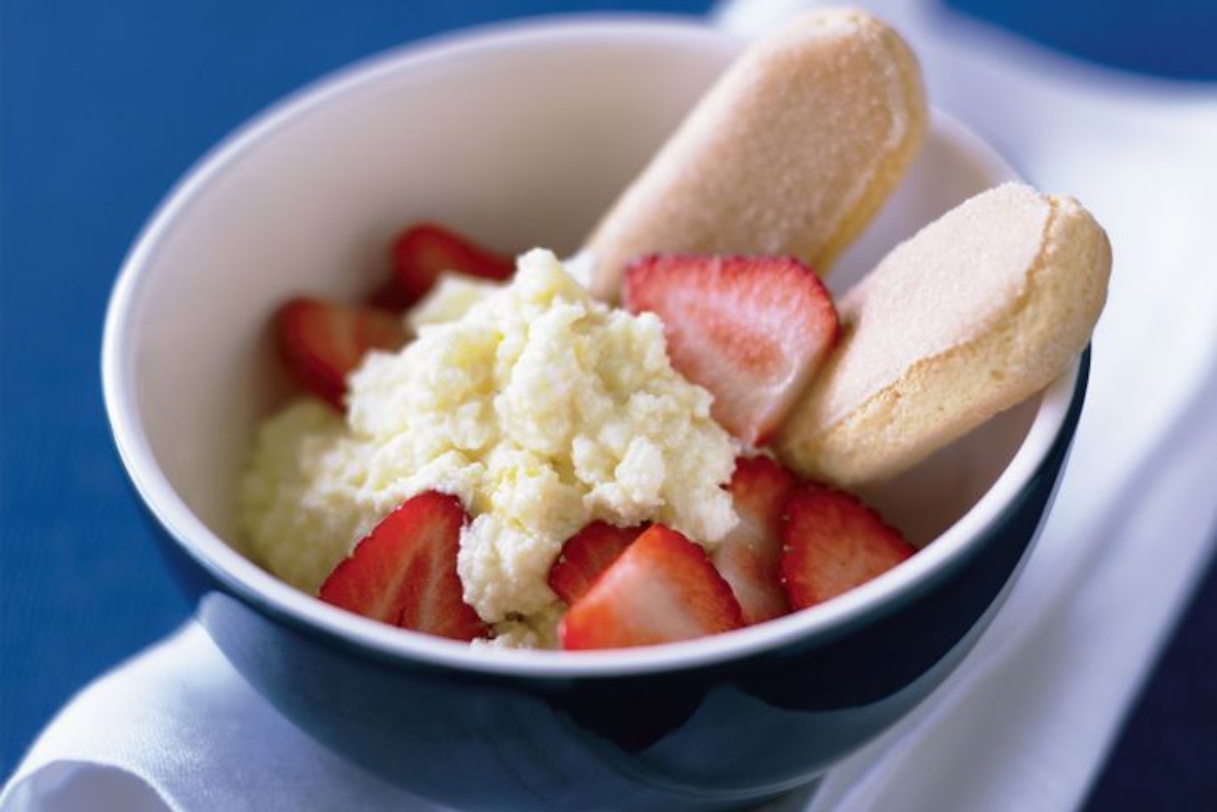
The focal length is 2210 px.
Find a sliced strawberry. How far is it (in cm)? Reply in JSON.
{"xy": [739, 330], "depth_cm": 33.6}
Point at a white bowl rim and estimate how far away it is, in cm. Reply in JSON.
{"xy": [460, 652], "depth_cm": 27.9}
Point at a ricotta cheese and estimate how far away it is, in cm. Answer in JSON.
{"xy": [499, 442], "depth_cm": 32.6}
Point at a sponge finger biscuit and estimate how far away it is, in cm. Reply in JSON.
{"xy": [776, 153], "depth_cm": 35.8}
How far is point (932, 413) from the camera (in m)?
0.314
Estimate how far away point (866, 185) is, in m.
0.351
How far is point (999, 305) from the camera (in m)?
0.302
